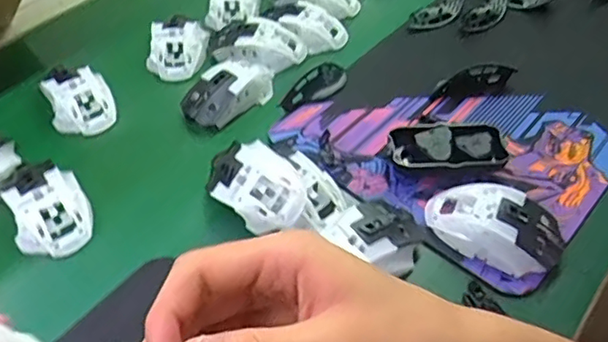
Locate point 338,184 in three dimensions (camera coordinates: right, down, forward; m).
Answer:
(0.033, 0.013, 0.556)

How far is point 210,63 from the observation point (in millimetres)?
714

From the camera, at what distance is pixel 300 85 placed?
0.629 meters

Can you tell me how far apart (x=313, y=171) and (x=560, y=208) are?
0.233 m

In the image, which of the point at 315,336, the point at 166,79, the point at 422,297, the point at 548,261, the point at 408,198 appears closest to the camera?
the point at 315,336

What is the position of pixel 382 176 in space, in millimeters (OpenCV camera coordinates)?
(76, 5, 566)

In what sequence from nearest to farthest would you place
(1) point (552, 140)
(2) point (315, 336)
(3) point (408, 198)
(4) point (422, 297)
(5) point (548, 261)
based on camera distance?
(2) point (315, 336), (4) point (422, 297), (5) point (548, 261), (3) point (408, 198), (1) point (552, 140)

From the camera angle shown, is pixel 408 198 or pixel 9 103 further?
pixel 9 103

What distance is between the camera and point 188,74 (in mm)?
686

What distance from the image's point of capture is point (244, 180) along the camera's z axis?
0.507 metres

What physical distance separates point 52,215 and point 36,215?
1.4cm

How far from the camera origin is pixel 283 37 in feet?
2.281

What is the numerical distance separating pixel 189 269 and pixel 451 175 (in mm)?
364

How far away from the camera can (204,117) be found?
2.031 ft

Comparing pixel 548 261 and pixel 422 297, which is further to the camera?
pixel 548 261

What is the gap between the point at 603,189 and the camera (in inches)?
22.18

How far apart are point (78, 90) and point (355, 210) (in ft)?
1.088

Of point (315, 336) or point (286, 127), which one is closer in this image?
point (315, 336)

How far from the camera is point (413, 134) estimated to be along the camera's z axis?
577mm

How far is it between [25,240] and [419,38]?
505 millimetres

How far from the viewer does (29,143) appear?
64.7cm

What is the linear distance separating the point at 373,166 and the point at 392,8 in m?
0.345

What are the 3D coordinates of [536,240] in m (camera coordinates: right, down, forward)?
(0.199, 0.059, 0.500)
